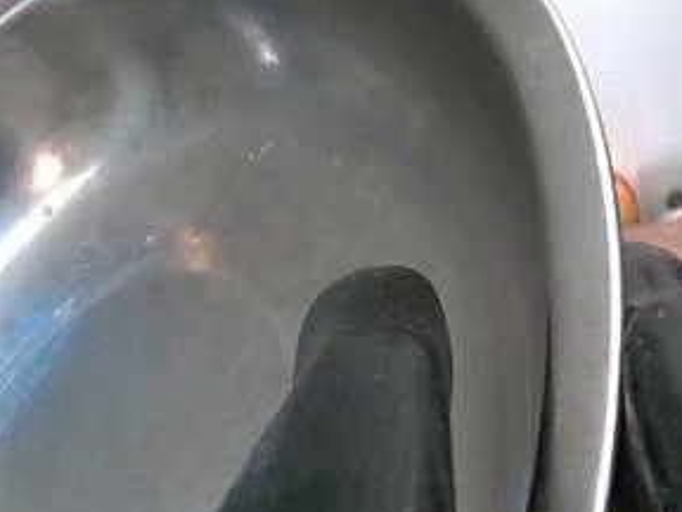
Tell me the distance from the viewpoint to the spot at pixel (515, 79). Approximately 9.6 cm
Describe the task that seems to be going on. The gripper seems to be grasping or handling a metal bowl by its rim.
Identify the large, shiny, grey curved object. It is a metal bowl or similar rounded container.
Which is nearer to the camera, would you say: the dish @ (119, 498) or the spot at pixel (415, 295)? The spot at pixel (415, 295)
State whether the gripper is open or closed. Partly open, with the rim between its fingers.
